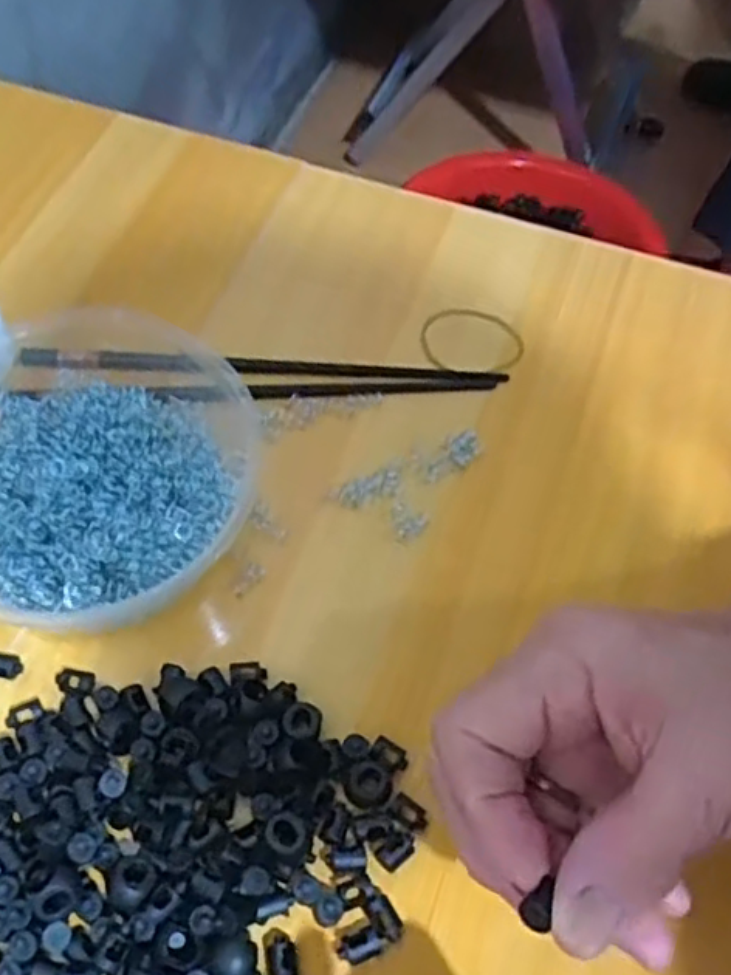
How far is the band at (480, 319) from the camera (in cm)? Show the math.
Edges: (419, 338), (524, 343)
Actual span ≈ 5.3 cm
Apparent span = √((524 - 419)² + (343 - 338)²) = 105 px
Focal length ≈ 870 px
Distance from the camera = focal length × actual span / apparent span = 870 × 5.3 / 105 = 43.9 cm
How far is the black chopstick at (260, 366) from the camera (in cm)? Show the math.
Edges: (17, 357), (507, 378)
Actual span ≈ 23.9 cm
Apparent span = √((507 - 17)² + (378 - 357)²) = 490 px
Distance from the camera = focal length × actual span / apparent span = 870 × 23.9 / 490 = 42.4 cm
